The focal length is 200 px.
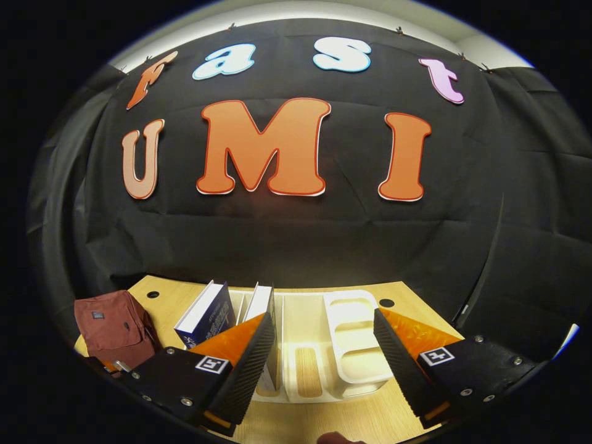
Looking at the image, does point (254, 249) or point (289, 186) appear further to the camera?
point (254, 249)

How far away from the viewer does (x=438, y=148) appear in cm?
47.3

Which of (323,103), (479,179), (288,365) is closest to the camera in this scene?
(288,365)

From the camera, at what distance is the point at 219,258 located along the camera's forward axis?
615mm

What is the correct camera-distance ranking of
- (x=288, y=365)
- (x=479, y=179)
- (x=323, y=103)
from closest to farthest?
(x=288, y=365), (x=323, y=103), (x=479, y=179)

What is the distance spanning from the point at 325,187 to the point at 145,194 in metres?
0.580

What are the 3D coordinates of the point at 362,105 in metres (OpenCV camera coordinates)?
(0.169, -0.359, 0.433)

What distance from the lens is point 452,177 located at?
508 millimetres

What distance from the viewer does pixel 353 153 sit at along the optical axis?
0.473m

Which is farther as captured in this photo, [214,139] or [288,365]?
[214,139]

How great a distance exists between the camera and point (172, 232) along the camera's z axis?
0.574 metres

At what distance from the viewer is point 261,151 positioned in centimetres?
46.8

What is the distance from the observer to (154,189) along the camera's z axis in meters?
0.518

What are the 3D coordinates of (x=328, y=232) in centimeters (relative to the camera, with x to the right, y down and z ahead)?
(9.3, 3.3, 57.1)

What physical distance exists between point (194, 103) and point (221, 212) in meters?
0.391

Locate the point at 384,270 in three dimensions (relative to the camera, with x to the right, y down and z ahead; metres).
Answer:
(0.324, 0.203, 0.668)

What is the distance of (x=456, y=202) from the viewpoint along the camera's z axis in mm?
540

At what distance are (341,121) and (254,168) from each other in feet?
0.856

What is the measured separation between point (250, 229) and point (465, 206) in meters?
0.765

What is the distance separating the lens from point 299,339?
393 millimetres

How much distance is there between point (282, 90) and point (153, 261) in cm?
79.4

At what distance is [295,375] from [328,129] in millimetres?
647
